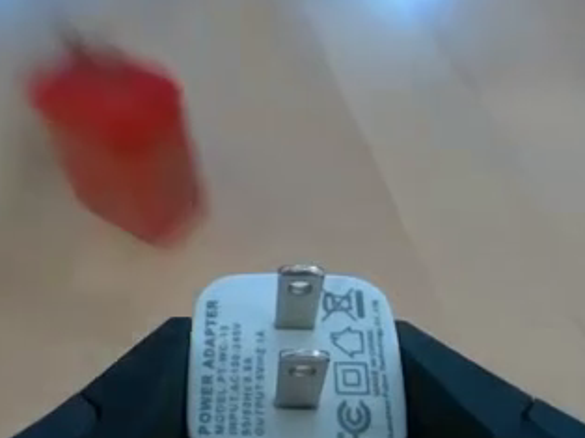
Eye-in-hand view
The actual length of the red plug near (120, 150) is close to 0.072m.
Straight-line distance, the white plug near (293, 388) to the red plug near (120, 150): 0.106m.
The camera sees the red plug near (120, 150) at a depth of 0.173m.
